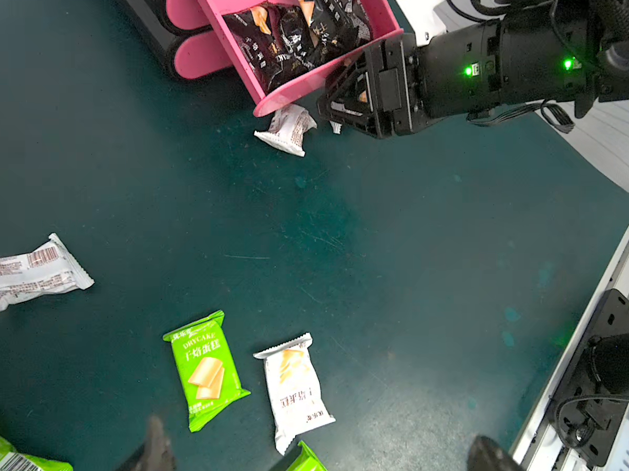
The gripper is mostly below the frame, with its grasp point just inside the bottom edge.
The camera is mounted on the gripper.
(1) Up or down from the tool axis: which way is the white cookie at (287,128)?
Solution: up
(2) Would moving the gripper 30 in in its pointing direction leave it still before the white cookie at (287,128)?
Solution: no
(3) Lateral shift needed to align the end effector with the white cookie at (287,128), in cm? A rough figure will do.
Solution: 4 cm left
